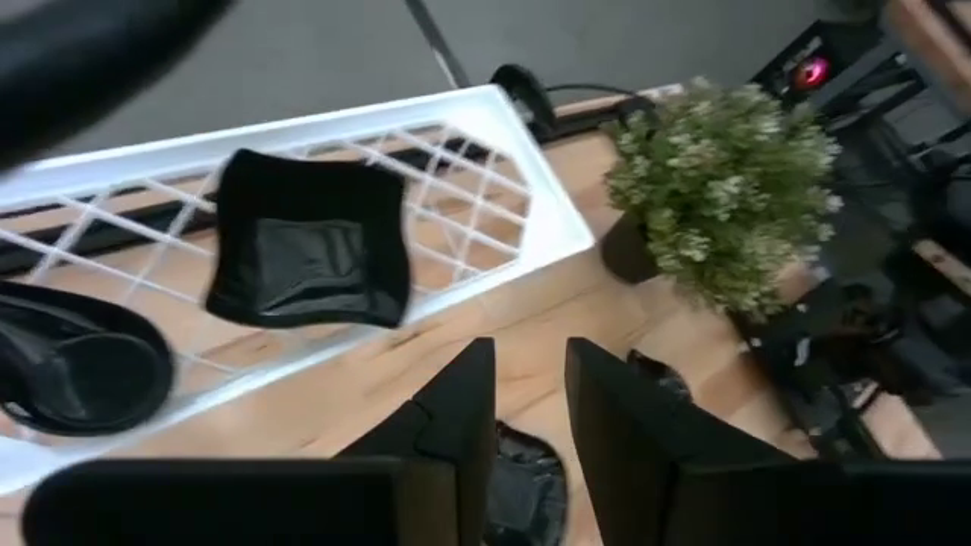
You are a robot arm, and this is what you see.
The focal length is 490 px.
Q: Assuming the camera doesn't move, which way should the rounder dark plate at column 76, row 364 be pushed sideways so it sits in the horizontal centre of the image?
A: right
Q: Taking the white lattice rack at column 501, row 144 as the reference, is the rounder dark plate at column 76, row 364 closer or farther from the camera's point of view?
A: closer
Q: right or left: where does the square plate at column 311, row 244 have to go to get to the white lattice rack at column 501, row 144?
A: right
Q: Which vertical direction in the frame gets the square plate at column 311, row 244 over to the rounder dark plate at column 76, row 364?
A: down
